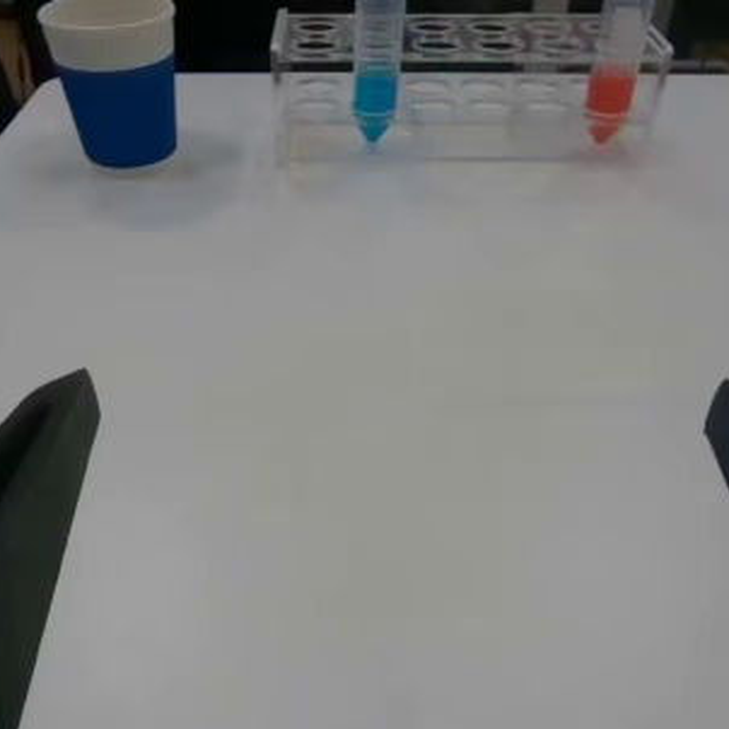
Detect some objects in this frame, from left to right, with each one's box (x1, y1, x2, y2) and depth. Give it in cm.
- blue and white cup: [39, 0, 176, 169], 43.1 cm
- clear plastic tube rack: [270, 10, 673, 164], 57.3 cm
- test tube with blue liquid: [352, 0, 406, 145], 46.9 cm
- test tube with red liquid: [584, 0, 654, 145], 45.7 cm

